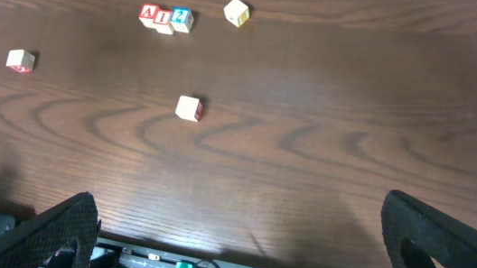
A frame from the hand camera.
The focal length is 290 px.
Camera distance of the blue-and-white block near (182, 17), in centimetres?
50.4
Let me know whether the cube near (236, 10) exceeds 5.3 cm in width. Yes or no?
no
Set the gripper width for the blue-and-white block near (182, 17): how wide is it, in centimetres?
3.9
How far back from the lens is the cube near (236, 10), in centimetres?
49.7
